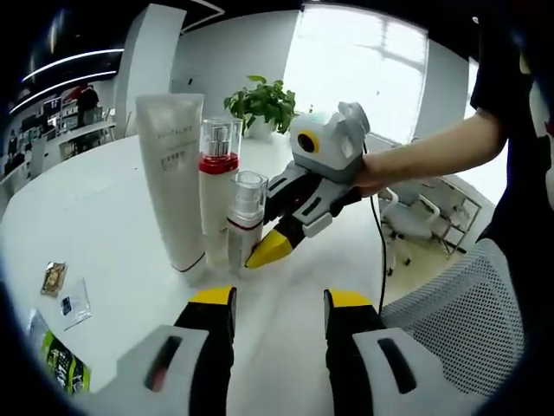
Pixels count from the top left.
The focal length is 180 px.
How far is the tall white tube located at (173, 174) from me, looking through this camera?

113mm

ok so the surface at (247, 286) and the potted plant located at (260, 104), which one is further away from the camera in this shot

the potted plant located at (260, 104)

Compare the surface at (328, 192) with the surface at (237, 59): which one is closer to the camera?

the surface at (328, 192)

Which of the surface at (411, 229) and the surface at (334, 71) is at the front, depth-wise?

the surface at (411, 229)

